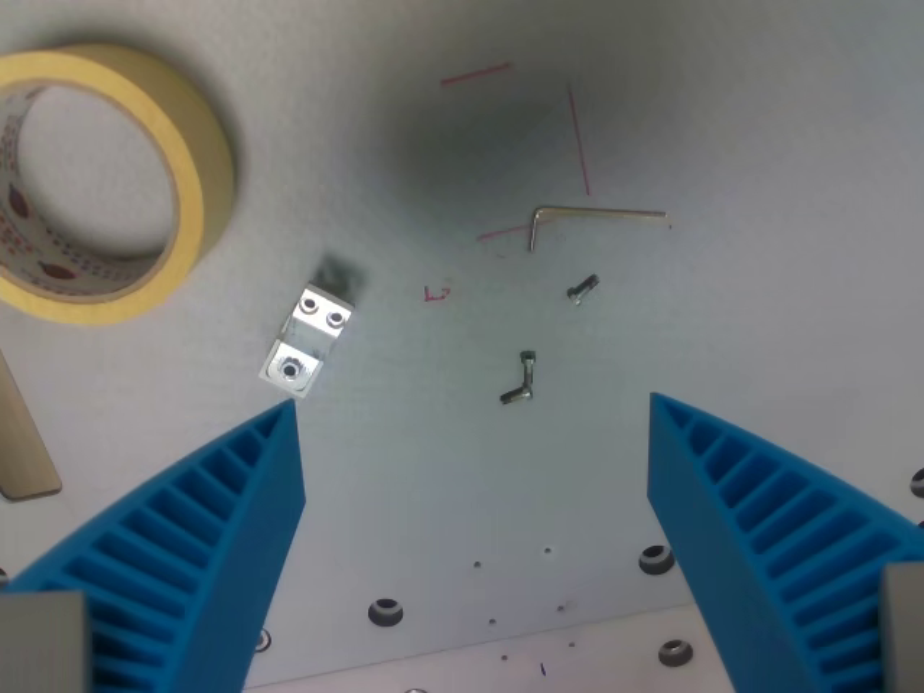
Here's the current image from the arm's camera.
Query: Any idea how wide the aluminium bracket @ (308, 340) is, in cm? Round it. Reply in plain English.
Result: For the aluminium bracket @ (308, 340), the width is 2 centimeters.
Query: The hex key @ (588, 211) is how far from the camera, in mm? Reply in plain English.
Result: The hex key @ (588, 211) sits 369 millimeters from the camera.
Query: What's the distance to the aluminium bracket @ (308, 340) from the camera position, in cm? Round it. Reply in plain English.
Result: The aluminium bracket @ (308, 340) sits 36 centimeters from the camera.
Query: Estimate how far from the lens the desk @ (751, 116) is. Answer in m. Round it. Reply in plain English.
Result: The desk @ (751, 116) sits 0.35 meters from the camera.
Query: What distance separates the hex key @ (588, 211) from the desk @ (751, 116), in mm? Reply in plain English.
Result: The desk @ (751, 116) lies at a distance from the hex key @ (588, 211) of about 74 millimeters.
